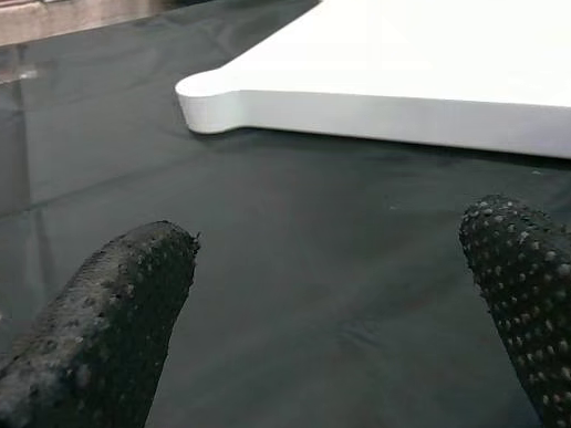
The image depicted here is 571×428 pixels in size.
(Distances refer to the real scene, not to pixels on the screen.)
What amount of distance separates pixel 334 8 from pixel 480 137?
334 millimetres

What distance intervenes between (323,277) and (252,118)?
16.6cm

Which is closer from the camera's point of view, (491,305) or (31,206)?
(491,305)

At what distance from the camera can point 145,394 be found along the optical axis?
7.4 centimetres

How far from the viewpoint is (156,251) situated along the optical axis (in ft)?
0.273

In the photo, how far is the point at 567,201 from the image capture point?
0.223 m

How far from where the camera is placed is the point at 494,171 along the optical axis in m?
0.253

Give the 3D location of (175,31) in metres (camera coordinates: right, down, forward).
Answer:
(-0.153, -0.255, 0.615)

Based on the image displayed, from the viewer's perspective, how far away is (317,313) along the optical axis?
0.595 ft

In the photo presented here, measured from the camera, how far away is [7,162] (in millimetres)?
329

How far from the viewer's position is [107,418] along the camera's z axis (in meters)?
0.064

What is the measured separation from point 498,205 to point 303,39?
0.366 metres

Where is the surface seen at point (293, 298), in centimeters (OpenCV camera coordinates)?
(0.4, 3.5, 19.0)

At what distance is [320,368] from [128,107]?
31.6cm

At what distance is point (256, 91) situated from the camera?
315 millimetres

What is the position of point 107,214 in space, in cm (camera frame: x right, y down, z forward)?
(-10.2, 0.0, 25.9)

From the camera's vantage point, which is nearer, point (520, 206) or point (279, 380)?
point (520, 206)

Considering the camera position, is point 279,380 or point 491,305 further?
point 279,380

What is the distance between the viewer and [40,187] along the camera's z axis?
293mm

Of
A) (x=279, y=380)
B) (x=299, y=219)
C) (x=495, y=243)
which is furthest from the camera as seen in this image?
(x=299, y=219)

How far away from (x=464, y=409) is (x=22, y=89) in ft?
1.659

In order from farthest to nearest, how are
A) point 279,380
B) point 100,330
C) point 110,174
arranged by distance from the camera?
1. point 110,174
2. point 279,380
3. point 100,330

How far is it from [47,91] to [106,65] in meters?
0.080
